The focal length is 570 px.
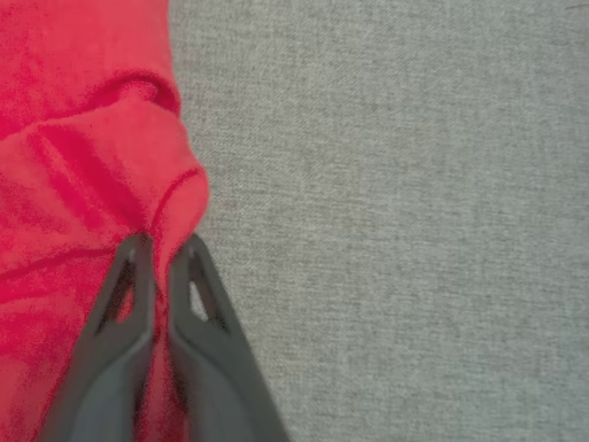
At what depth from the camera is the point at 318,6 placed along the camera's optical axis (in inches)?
7.61

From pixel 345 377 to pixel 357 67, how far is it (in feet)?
0.315

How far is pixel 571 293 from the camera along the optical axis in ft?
0.660

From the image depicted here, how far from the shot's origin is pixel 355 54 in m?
0.193

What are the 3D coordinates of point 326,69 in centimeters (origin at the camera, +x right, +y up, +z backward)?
(1.0, 4.8, -18.8)

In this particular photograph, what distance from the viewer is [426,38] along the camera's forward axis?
0.205 m

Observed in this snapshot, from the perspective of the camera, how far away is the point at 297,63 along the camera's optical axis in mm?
185

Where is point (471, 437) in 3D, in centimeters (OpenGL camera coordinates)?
(4.8, -6.2, -18.0)

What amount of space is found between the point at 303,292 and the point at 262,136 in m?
0.048

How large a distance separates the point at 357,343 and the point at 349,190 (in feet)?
0.148

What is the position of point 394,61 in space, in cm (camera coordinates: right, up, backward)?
(3.1, 5.2, -19.8)

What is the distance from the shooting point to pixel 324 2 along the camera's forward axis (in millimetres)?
194

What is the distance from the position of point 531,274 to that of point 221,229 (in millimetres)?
98

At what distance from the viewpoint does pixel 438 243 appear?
188 mm

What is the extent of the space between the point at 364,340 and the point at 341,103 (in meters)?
0.072

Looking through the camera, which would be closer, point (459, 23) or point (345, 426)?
point (345, 426)

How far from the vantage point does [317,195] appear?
0.177m

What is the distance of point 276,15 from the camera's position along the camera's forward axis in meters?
0.187

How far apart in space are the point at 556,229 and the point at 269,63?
4.09 inches

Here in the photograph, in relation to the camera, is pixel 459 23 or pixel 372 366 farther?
pixel 459 23
